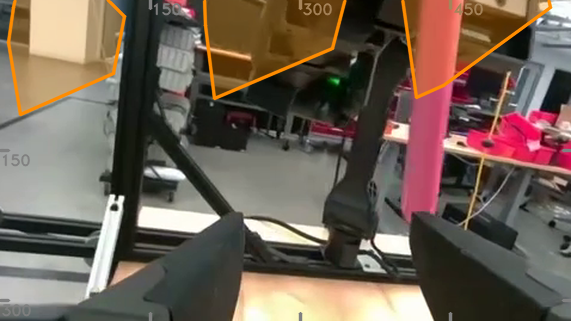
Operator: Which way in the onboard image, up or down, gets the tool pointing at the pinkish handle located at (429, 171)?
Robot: up
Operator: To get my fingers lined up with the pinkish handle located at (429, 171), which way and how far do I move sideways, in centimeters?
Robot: 3.2 to the right
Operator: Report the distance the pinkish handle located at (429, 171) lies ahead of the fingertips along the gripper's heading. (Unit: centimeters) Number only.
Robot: 1.2
